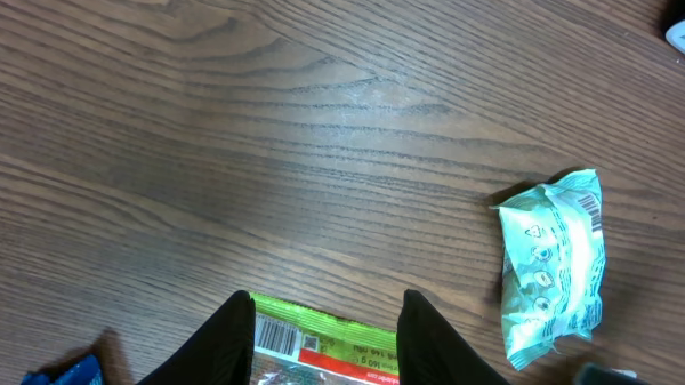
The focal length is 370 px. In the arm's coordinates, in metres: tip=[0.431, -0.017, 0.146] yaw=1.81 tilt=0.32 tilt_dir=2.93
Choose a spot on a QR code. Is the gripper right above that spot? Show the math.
QR code: at (311, 339)
Where the gripper would land: (286, 192)
Gap right in the picture ≈ 0.015 m
Gap up in the picture ≈ -0.097 m
Picture right, in the arm's axes = (cos(yaw), sin(yaw)) = (cos(1.81), sin(1.81)) = (-0.237, 0.972)
Picture up, in the arm's axes = (-sin(yaw), cos(yaw)) = (-0.972, -0.237)
Move = gap right × picture right + gap up × picture up = 0.015 × (-0.237, 0.972) + (-0.097) × (-0.972, -0.237) = (0.091, 0.038) m
New position = tip + move = (0.431, -0.017) + (0.091, 0.038) = (0.522, 0.021) m
Length of the move = √(0.091² + 0.038²) = 0.099 m
Lined up (within 0.02 m)? 0.099 ≥ 0.02, so no
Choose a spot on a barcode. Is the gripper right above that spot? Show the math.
Barcode: at (277, 335)
Where the gripper would land: (286, 192)
Gap right in the picture ≈ -0.007 m
Gap up in the picture ≈ -0.090 m
Picture right, in the arm's axes = (cos(yaw), sin(yaw)) = (cos(1.81), sin(1.81)) = (-0.237, 0.972)
Picture up, in the arm's axes = (-sin(yaw), cos(yaw)) = (-0.972, -0.237)
Move = gap right × picture right + gap up × picture up = -0.007 × (-0.237, 0.972) + (-0.090) × (-0.972, -0.237) = (0.089, 0.015) m
New position = tip + move = (0.431, -0.017) + (0.089, 0.015) = (0.520, -0.002) m
Length of the move = √(0.089² + 0.015²) = 0.090 m
Lined up (within 0.02 m)? 0.090 ≥ 0.02, so no
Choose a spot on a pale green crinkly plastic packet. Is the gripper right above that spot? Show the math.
Pale green crinkly plastic packet: at (554, 263)
Where the gripper would land: (286, 192)
Gap right in the picture ≈ 0.169 m
Gap up in the picture ≈ -0.040 m
Picture right, in the arm's axes = (cos(yaw), sin(yaw)) = (cos(1.81), sin(1.81)) = (-0.237, 0.972)
Picture up, in the arm's axes = (-sin(yaw), cos(yaw)) = (-0.972, -0.237)
Move = gap right × picture right + gap up × picture up = 0.169 × (-0.237, 0.972) + (-0.040) × (-0.972, -0.237) = (-0.001, 0.174) m
New position = tip + move = (0.431, -0.017) + (-0.001, 0.174) = (0.430, 0.157) m
Length of the move = √((-0.001)² + 0.174²) = 0.174 m
Lined up (within 0.02 m)? 0.174 ≥ 0.02, so no
